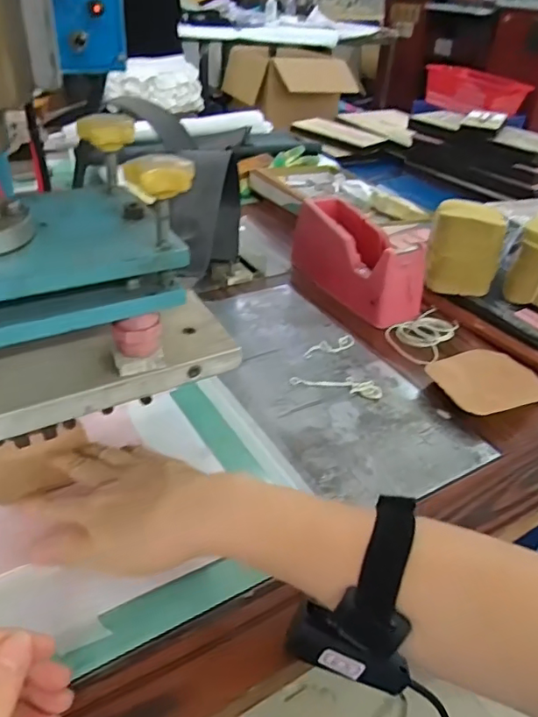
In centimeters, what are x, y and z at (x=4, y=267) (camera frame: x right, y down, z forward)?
(-14.9, -5.1, 30.5)

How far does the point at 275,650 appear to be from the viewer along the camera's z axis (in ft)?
1.055

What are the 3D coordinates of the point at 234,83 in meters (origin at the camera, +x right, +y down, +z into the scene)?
(-0.154, -1.223, 2.406)

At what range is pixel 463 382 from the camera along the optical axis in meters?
0.511

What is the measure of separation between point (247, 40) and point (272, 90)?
0.581 m

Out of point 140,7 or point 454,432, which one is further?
point 140,7

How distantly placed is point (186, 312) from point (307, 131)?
3.004 ft

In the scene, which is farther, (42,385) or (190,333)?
(190,333)

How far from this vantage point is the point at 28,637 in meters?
0.274

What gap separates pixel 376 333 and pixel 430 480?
0.222 metres

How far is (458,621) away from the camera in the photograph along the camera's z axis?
268 mm

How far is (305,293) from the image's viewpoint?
721 millimetres

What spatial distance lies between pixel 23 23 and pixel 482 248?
1.748ft

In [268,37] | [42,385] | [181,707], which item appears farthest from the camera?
[268,37]

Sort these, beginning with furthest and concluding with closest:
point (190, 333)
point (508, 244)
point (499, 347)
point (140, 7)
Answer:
point (140, 7)
point (508, 244)
point (499, 347)
point (190, 333)

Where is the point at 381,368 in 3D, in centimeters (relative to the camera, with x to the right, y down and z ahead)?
(12.0, 1.1, 57.6)

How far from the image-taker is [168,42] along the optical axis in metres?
2.158

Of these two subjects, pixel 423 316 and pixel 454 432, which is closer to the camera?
pixel 454 432

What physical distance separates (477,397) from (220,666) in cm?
33.2

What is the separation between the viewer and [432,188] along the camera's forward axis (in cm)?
110.4

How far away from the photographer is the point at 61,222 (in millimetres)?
350

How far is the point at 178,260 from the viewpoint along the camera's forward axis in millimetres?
331

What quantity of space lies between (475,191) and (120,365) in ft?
2.904
